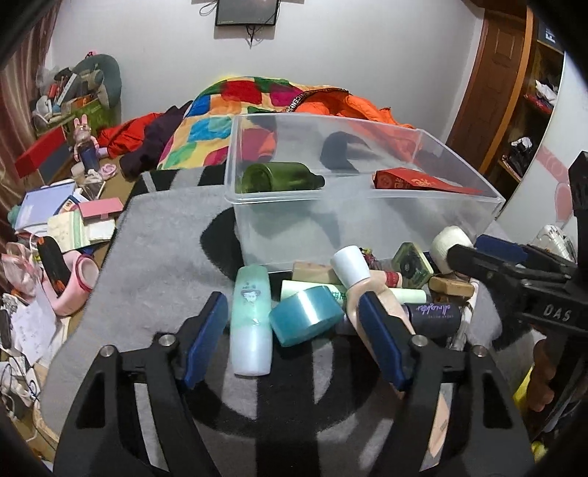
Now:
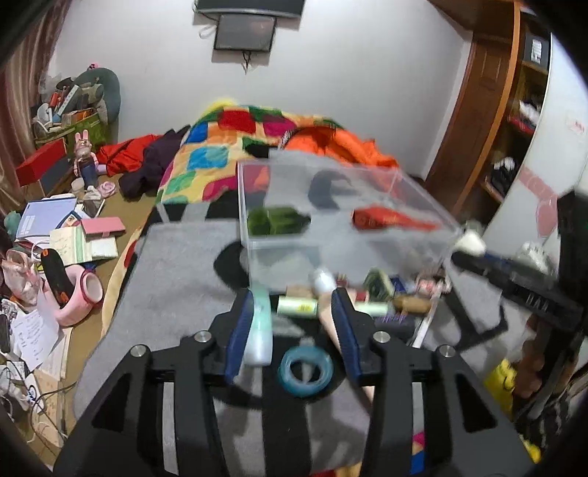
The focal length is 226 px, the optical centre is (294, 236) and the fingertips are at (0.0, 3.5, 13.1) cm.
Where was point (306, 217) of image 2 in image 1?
[318, 176]
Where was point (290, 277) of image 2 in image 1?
[299, 251]
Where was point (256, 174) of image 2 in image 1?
[262, 140]
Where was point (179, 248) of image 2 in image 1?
[164, 219]
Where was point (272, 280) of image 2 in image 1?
[274, 254]
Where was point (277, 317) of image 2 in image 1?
[280, 306]
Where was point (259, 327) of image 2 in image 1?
[254, 319]
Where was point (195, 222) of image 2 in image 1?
[185, 188]
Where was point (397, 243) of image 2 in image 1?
[430, 210]
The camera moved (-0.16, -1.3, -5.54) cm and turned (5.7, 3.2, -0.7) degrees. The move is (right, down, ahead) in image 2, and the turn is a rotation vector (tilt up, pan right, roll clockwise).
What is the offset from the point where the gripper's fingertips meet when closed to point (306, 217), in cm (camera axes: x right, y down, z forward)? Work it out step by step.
Match in image 1: (318, 176)
Lens distortion: too large to triangulate
Depth by eye ≈ 29.6 cm
Right of the camera = (x - centre x) · depth / focal length = (306 - 294) · 29.6 / 226 = 1.6 cm
Down from the camera = (y - centre y) · depth / focal length = (217 - 236) · 29.6 / 226 = -2.5 cm
From the fingertips = (right, down, depth) - fingertips = (1.6, -2.5, 29.6) - (0.0, 3.5, 13.1) = (1.6, -6.0, 16.5) cm
Would the fingertips close on that exact spot? no
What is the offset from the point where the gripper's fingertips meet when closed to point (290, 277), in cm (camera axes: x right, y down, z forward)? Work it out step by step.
Match in image 1: (299, 251)
Lens distortion: small
With the camera's turn undone = (299, 251) rotated by (-5.7, -3.2, 0.7) degrees = (286, 274)
Disparity in x = 286 - 290 = -4 px, too small to triangulate
Depth by eye ≈ 21.1 cm
Right of the camera = (x - centre x) · depth / focal length = (290 - 294) · 21.1 / 226 = -0.4 cm
Down from the camera = (y - centre y) · depth / focal length = (277 - 236) · 21.1 / 226 = 3.8 cm
From the fingertips = (right, down, depth) - fingertips = (-0.4, 3.8, 21.1) - (0.0, 3.5, 13.1) = (-0.4, 0.3, 8.0) cm
Would the fingertips close on that exact spot? no
